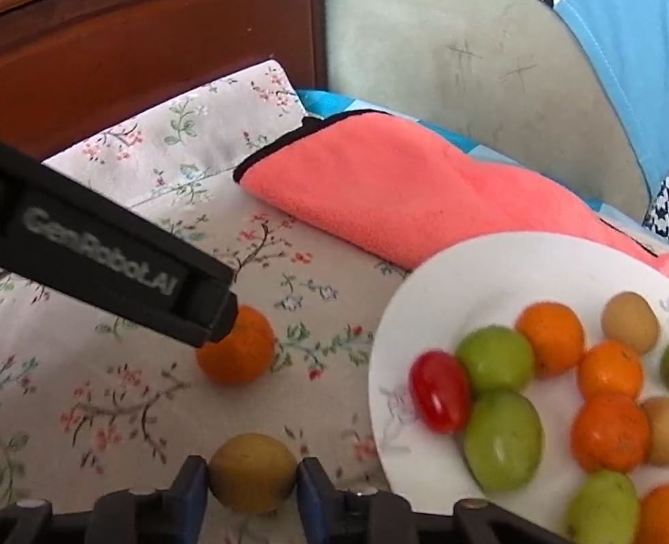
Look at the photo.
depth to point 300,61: 18 in
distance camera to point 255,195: 12 in
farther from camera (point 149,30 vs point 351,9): point 351,9
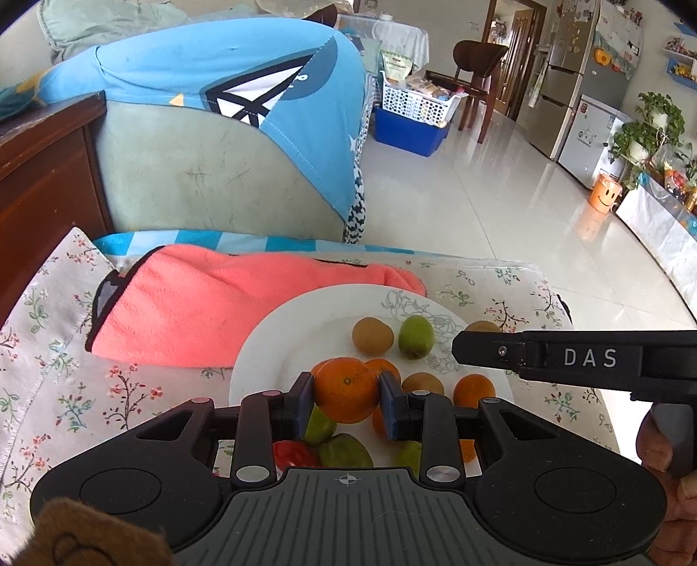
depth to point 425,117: 57 in
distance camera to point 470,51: 75 in
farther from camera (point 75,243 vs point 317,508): point 75,243
